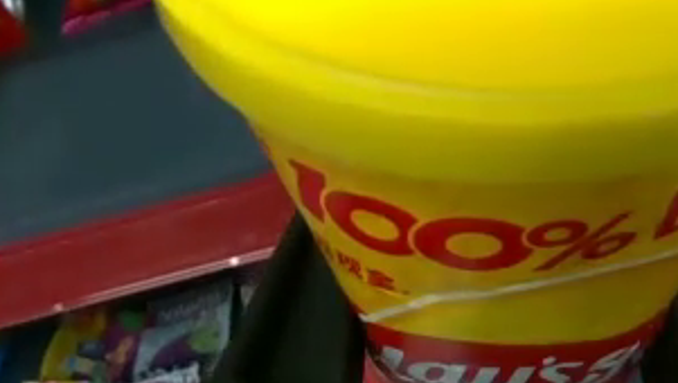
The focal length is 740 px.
Not the pixel distance, the real one: how far is point <210, 343> from point <158, 233>? approx. 465 mm
hey which is further back, point <208, 111> or point <59, 352> point <59, 352>
Need depth of point <210, 343> from the camera. approx. 790 mm
Can you tell how far point <212, 118> is from the camera? approx. 376 mm
Point <73, 55> — depth? approx. 462 mm
distance camera point <158, 233> approx. 349 mm
